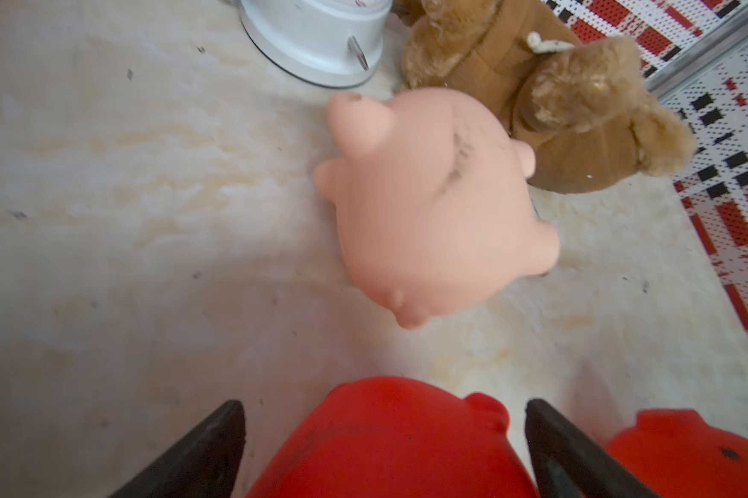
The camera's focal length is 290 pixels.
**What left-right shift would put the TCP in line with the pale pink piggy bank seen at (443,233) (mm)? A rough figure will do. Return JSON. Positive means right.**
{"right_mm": 25}

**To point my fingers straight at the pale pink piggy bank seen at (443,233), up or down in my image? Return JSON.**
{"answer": "up"}

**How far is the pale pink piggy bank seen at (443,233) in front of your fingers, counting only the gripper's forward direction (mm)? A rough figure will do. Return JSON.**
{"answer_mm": 47}

